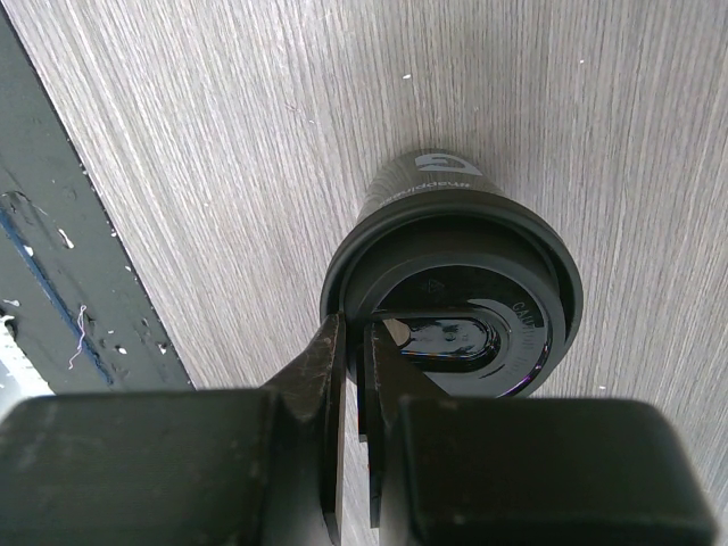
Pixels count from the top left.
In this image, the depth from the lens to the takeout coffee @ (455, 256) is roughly 12.5 cm.
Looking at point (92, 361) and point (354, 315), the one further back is point (92, 361).
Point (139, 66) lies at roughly 20.6 cm from the camera.
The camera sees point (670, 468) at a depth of 3.1 cm.
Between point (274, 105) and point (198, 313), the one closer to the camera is point (274, 105).
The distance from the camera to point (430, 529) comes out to 3.4 cm.
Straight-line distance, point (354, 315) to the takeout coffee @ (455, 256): 3.6 cm.
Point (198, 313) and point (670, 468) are 28.7 cm apart.
